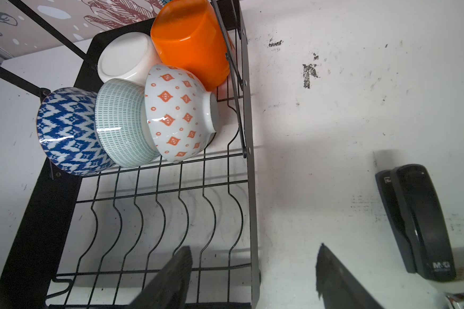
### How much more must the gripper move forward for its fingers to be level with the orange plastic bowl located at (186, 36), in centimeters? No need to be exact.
approx. 21 cm

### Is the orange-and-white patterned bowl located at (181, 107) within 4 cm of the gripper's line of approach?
no

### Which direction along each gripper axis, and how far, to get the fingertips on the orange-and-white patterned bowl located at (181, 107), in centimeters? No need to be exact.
left: 7 cm, up: 4 cm, forward: 13 cm

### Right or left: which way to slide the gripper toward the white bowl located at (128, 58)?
left

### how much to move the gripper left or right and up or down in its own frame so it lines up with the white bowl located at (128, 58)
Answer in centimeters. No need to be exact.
left: 19 cm, up: 8 cm

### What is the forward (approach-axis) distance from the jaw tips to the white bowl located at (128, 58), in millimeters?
approx. 253 mm

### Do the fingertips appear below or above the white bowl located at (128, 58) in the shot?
below

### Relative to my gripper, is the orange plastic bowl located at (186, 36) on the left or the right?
left

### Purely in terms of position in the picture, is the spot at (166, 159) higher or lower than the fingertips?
higher

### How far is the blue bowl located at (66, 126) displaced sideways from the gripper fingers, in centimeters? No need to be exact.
left: 22 cm

